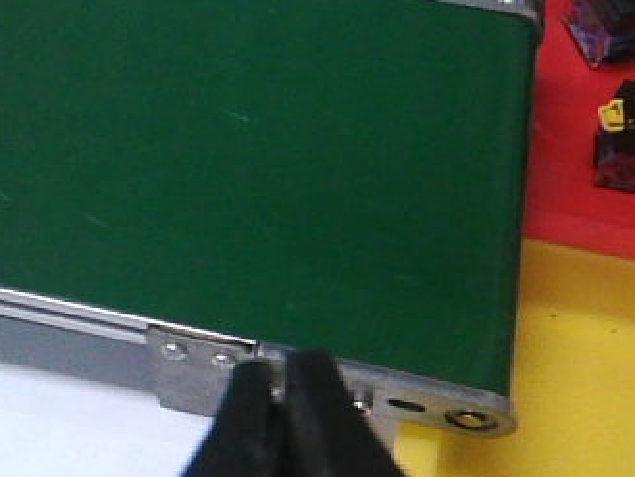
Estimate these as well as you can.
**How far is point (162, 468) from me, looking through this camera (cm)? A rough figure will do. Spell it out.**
Thirty-four centimetres.

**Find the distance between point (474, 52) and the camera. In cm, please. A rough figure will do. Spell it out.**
Thirty-five centimetres.

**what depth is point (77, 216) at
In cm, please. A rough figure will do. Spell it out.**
Thirty centimetres.

